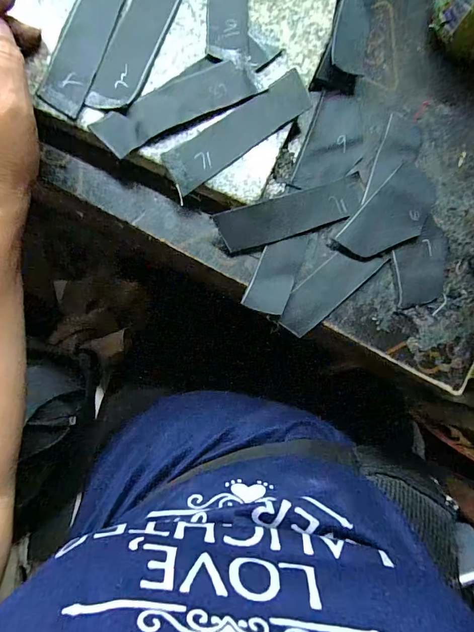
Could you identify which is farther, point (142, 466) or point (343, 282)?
point (142, 466)

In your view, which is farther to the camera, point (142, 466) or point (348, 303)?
point (142, 466)

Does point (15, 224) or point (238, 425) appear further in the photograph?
point (238, 425)

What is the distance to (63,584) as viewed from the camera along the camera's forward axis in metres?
0.19

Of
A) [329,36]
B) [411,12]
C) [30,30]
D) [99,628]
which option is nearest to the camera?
[99,628]

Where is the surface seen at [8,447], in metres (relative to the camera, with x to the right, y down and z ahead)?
(-0.162, 0.093, 0.266)

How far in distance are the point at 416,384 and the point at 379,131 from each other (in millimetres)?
897

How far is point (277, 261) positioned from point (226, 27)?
0.564 ft

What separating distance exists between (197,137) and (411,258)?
17.9cm

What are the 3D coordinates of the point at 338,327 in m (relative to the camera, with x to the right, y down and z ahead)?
(0.074, 0.008, 0.273)

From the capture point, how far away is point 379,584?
0.671ft

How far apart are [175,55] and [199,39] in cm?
2.2

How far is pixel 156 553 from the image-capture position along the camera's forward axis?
19.6 centimetres

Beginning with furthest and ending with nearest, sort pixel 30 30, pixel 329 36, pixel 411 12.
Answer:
pixel 411 12 > pixel 329 36 > pixel 30 30

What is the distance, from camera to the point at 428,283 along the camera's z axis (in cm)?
28.0

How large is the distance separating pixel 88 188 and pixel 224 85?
0.12 metres

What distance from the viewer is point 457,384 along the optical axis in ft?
0.91

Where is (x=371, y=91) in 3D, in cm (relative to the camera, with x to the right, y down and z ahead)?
(10.7, -17.8, 29.8)

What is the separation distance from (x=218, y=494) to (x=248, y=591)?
7.5 centimetres

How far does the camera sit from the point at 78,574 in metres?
0.19

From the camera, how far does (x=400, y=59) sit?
304 mm

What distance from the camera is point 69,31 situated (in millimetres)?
258

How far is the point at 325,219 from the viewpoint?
27.9 cm
